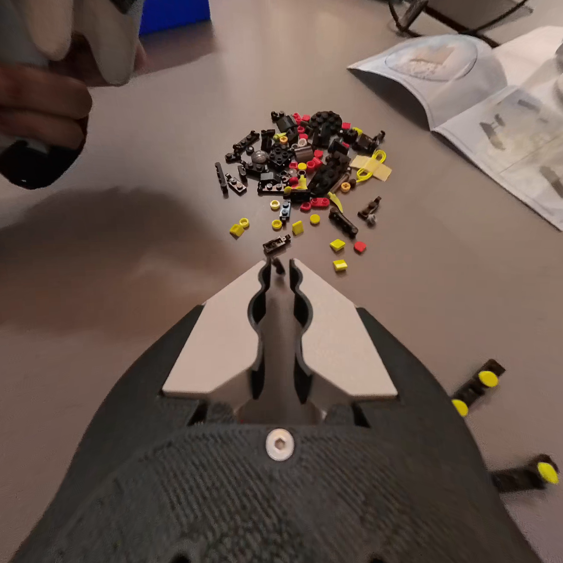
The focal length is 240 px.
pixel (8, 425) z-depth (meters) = 0.142
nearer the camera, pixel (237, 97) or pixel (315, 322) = pixel (315, 322)
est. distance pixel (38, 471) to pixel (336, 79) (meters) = 0.405
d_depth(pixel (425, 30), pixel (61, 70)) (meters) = 0.155
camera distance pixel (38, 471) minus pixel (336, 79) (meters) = -0.127
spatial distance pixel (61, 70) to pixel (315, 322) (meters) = 0.201
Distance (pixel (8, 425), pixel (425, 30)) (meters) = 0.545
